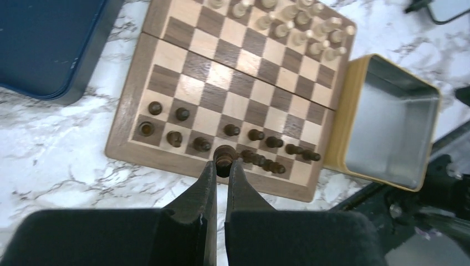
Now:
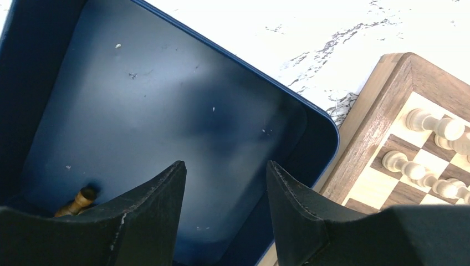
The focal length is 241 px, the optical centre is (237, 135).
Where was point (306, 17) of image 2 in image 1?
out of view
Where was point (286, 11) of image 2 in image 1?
out of view
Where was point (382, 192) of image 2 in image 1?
[193, 12]
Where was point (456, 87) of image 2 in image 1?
out of view
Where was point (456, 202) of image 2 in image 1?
[247, 24]
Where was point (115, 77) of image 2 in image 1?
out of view
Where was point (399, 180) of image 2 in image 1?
[202, 4]
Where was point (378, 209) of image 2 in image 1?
[195, 26]
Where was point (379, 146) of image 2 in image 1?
out of view
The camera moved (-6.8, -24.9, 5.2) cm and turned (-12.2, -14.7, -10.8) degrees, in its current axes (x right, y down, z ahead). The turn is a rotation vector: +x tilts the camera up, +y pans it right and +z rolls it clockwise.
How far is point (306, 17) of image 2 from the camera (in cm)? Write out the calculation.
Match in image 1: out of view, so can't triangulate
Depth ~ 17.5 cm
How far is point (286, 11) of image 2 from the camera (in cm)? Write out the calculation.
Match in image 1: out of view, so can't triangulate
Depth ~ 17.2 cm
